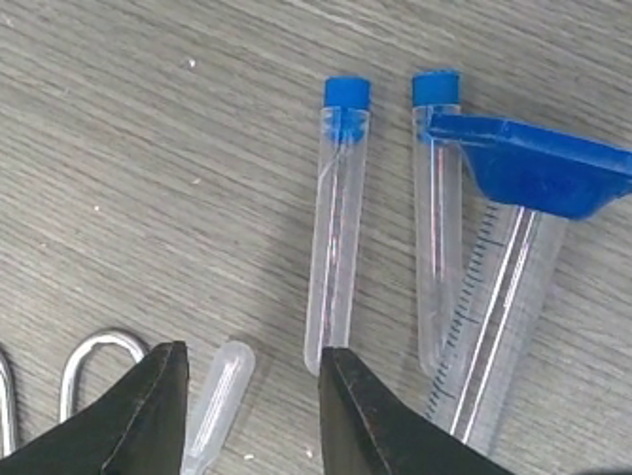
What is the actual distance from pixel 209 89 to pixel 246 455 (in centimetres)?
11.1

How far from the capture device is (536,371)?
0.702 feet

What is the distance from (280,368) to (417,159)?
7.3cm

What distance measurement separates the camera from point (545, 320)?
0.214 metres

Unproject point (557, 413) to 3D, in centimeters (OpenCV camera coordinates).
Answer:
(6.8, 5.0, 21.3)

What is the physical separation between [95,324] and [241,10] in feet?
0.345

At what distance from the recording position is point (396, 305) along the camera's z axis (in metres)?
0.217

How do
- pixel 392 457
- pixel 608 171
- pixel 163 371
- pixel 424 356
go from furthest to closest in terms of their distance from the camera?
pixel 424 356 → pixel 608 171 → pixel 163 371 → pixel 392 457

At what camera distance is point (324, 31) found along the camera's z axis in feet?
0.717

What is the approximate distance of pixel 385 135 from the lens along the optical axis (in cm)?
21.7

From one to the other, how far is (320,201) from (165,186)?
48 mm

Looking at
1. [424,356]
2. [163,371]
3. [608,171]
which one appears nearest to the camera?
[163,371]

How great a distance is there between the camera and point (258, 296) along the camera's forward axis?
22.2 centimetres

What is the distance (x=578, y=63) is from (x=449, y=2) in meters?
0.039

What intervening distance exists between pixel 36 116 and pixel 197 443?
0.370 feet

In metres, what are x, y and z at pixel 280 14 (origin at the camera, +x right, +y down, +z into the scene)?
(-0.011, -0.065, 0.220)

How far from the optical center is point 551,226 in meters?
0.191

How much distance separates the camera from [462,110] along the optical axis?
0.215 m

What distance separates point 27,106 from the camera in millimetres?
229

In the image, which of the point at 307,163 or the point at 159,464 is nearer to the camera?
the point at 159,464

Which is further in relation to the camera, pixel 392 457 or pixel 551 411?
pixel 551 411

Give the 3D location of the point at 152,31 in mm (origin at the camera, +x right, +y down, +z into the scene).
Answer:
(-50, -62, 224)

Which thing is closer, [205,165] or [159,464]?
[159,464]
